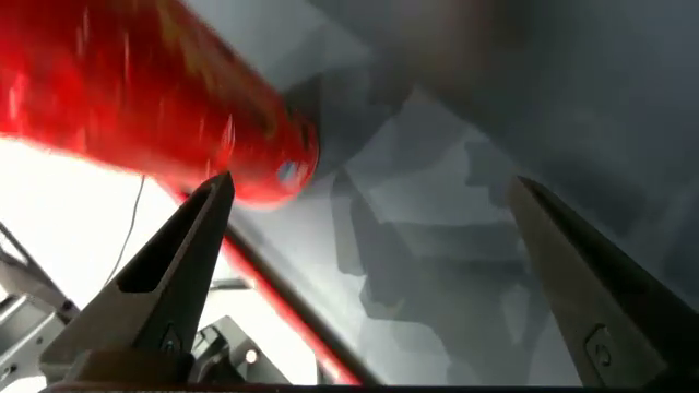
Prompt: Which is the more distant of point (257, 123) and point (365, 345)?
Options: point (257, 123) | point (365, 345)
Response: point (365, 345)

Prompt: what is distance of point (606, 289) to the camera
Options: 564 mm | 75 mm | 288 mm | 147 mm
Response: 75 mm

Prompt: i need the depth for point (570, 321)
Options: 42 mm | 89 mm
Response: 89 mm

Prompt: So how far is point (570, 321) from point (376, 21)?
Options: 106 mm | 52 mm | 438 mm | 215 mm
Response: 215 mm

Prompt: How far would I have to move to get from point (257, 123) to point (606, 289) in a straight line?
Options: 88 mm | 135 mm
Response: 135 mm

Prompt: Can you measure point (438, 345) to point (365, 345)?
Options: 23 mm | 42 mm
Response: 42 mm

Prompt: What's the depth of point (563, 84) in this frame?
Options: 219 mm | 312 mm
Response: 219 mm

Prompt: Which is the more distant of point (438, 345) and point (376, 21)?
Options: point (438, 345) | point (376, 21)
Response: point (376, 21)

